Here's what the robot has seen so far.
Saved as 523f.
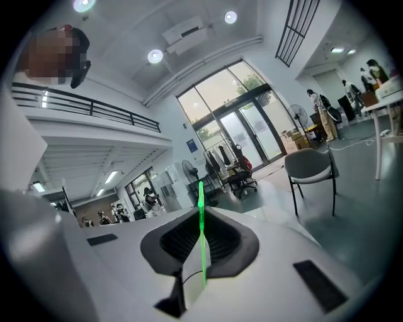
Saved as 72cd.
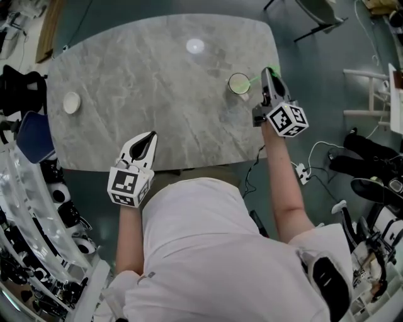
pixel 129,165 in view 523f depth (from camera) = 361 centimeters
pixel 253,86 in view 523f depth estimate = 300 centimeters
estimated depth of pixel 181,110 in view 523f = 358 centimeters
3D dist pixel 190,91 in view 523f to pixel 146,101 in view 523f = 200 centimeters
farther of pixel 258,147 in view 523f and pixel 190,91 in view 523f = Pixel 190,91 in view 523f
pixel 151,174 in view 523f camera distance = 423 centimeters
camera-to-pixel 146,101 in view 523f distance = 344 centimeters
